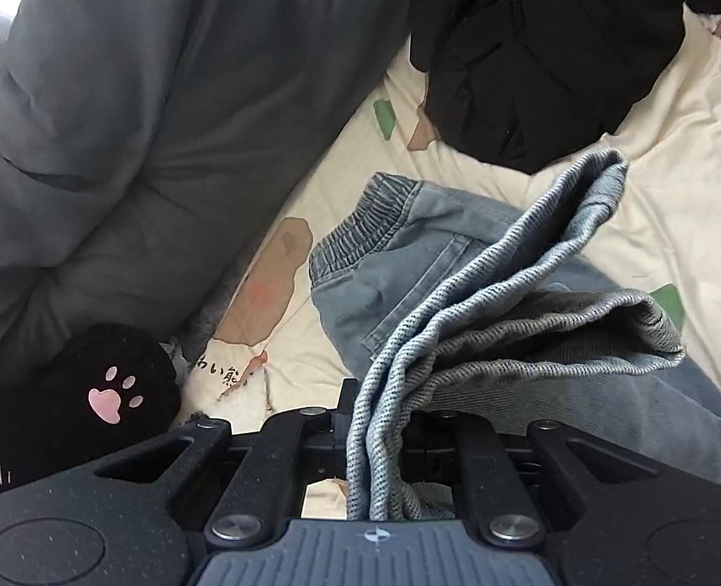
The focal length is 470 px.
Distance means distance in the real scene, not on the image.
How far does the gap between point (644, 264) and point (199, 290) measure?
55.3cm

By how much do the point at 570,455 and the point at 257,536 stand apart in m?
0.05

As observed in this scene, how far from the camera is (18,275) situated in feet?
1.59

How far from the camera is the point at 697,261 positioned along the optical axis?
0.34 meters

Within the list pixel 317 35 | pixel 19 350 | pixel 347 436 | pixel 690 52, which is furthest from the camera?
pixel 19 350

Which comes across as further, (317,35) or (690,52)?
(317,35)

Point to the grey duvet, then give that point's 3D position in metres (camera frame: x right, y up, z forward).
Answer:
[162,39], at (-0.208, 0.258, 0.405)

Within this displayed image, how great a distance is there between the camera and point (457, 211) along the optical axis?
1.364 feet

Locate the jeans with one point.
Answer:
[447, 286]

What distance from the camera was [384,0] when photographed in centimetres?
44.6

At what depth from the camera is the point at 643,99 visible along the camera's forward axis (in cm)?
37.3

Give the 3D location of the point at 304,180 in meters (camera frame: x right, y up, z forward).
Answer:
(-0.075, 0.149, 0.611)

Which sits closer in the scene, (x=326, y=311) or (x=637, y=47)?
(x=637, y=47)

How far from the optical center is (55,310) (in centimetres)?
56.0

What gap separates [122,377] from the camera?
0.57 m

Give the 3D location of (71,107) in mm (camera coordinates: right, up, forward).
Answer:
(-314, 195, 412)

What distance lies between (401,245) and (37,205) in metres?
0.42

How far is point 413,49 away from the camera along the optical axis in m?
0.48

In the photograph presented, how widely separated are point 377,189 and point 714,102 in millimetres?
360
